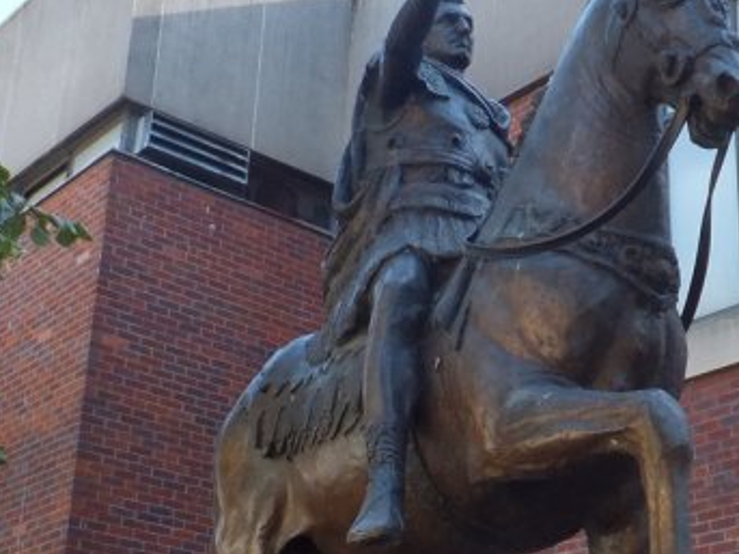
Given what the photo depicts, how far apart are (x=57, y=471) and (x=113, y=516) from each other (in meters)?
0.74

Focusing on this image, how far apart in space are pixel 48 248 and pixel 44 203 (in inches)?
31.2

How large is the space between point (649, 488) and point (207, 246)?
511 inches

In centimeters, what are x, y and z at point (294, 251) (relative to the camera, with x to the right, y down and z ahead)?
(-82, -28, 1706)

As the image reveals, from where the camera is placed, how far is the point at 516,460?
3.98 metres

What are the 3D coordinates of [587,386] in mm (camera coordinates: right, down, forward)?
(585, 295, 4068)

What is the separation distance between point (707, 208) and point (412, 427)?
3.54 feet

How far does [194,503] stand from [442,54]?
34.2 feet

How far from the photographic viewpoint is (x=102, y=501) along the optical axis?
14431 millimetres

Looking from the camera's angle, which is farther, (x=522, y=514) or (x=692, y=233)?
(x=692, y=233)

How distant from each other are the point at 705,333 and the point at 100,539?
5936 millimetres

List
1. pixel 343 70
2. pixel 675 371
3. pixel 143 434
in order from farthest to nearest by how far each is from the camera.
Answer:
pixel 343 70, pixel 143 434, pixel 675 371

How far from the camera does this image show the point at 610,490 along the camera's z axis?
13.5ft

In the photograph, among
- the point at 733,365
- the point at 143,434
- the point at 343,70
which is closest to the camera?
the point at 733,365

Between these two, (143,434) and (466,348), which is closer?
(466,348)

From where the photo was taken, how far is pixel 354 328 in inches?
191

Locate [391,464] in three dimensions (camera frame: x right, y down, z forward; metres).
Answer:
(0.06, 0.52, 4.25)

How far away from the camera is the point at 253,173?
677 inches

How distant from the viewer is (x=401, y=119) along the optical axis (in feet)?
16.8

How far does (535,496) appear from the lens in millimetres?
4183

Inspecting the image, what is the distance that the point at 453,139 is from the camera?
16.6ft

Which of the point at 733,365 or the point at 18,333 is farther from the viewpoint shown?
the point at 18,333

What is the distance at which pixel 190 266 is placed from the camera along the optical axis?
16.1m
